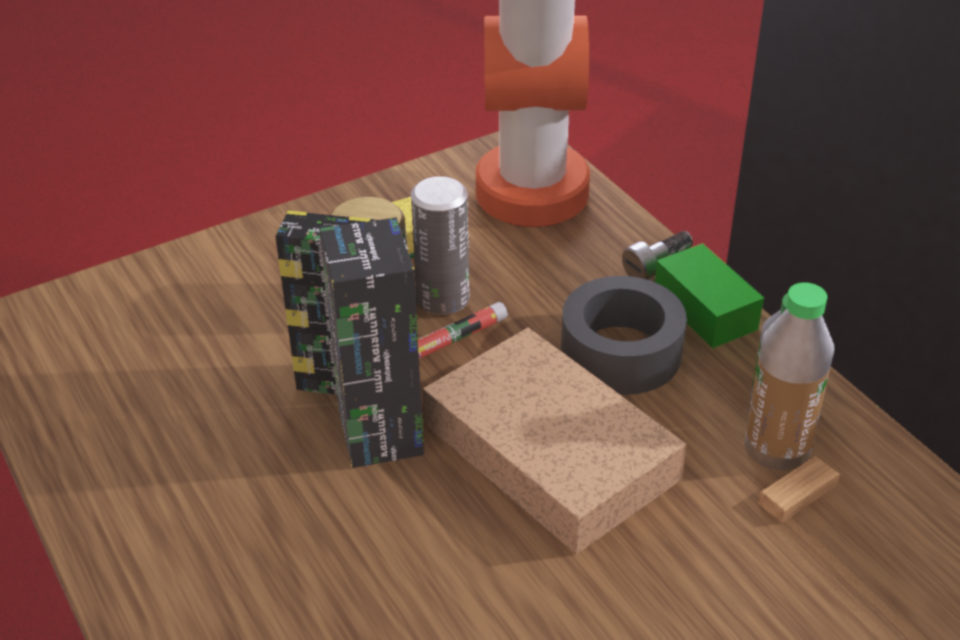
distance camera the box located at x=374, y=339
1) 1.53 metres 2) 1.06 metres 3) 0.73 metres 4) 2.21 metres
2
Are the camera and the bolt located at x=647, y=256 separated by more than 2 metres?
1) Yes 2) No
2
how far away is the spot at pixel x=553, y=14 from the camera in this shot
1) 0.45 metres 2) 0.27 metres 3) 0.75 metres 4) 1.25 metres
4
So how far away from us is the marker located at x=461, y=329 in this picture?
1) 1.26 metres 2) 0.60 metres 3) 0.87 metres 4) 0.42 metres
1
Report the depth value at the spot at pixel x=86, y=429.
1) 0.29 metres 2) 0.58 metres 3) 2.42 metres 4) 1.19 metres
4
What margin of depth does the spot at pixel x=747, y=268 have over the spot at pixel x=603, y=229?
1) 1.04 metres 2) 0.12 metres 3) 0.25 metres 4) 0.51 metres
4
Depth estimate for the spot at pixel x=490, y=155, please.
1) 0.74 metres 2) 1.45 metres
2
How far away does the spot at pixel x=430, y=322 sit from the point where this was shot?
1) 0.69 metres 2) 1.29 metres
2
